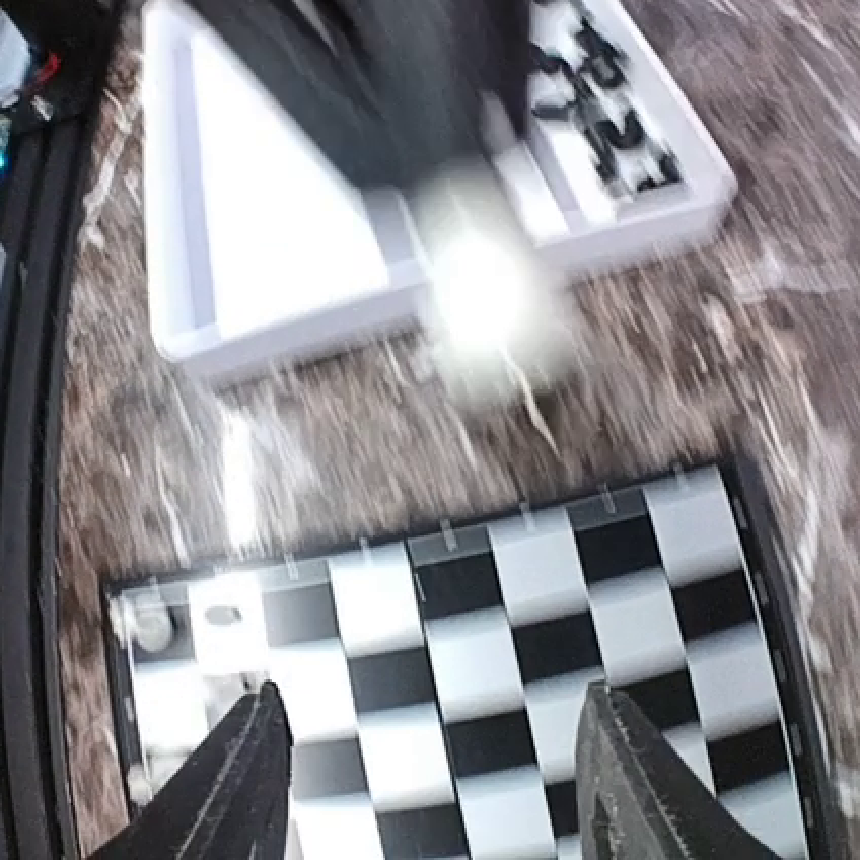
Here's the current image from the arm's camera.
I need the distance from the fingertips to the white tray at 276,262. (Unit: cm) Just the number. 28.0
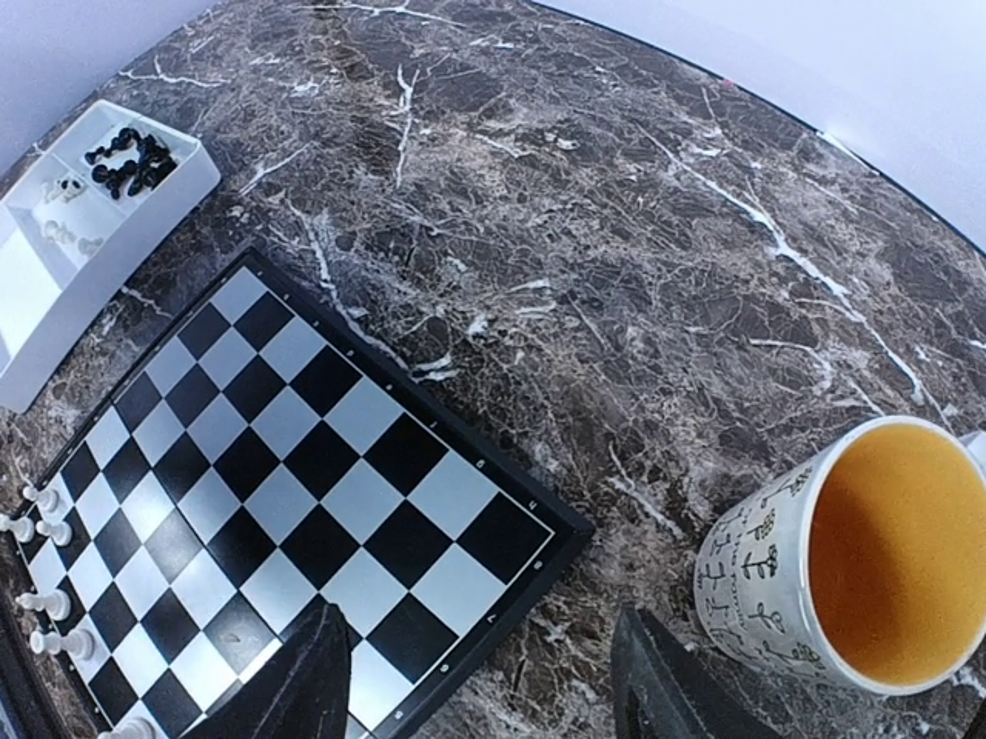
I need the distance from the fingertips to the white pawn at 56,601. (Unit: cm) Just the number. 29.7
